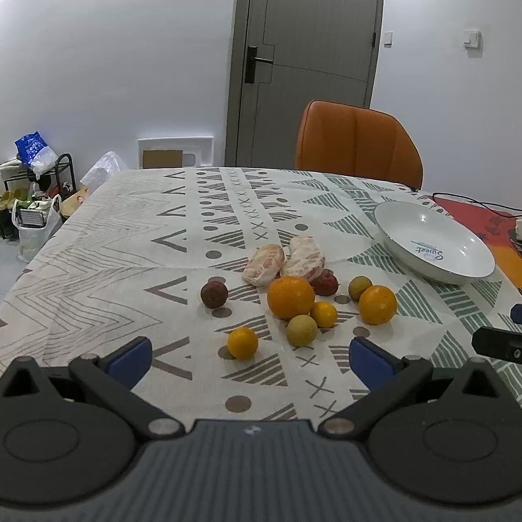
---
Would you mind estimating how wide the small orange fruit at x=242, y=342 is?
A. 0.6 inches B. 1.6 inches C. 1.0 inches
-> C.
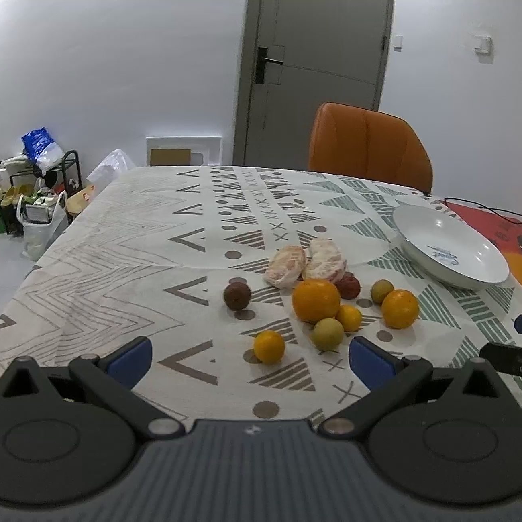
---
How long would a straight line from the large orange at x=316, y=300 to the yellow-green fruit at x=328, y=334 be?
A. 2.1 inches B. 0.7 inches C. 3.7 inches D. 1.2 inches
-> D.
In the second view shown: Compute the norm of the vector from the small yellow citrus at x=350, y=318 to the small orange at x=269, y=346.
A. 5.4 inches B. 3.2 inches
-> B.
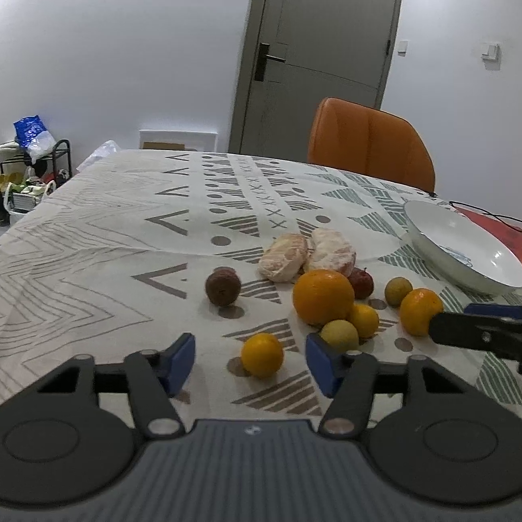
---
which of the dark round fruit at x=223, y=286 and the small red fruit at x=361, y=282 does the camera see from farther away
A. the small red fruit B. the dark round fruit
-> A.
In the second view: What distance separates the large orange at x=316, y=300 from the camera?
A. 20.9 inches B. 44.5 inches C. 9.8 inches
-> C.
